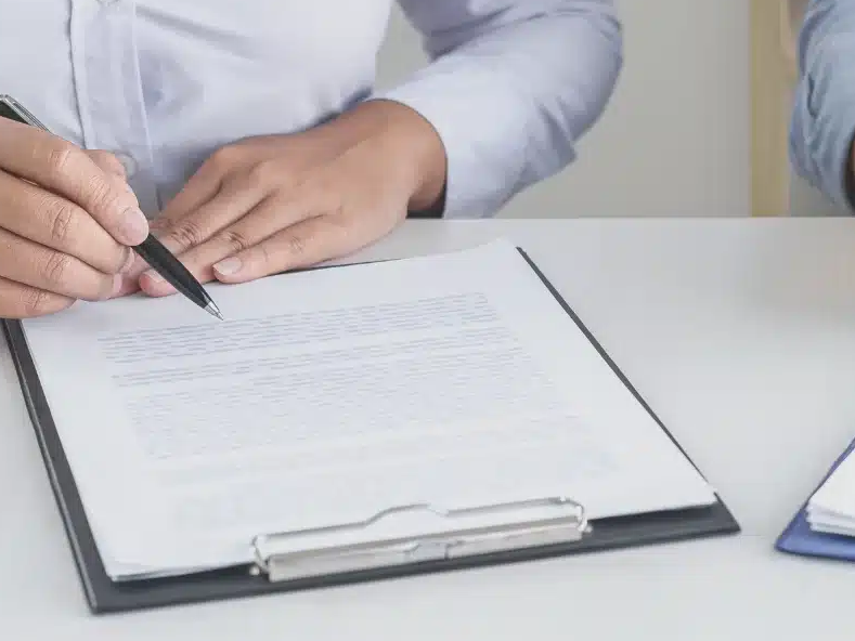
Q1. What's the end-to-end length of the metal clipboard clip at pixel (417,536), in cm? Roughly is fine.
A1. 11 cm.

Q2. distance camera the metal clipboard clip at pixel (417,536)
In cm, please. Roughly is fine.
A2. 99 cm.

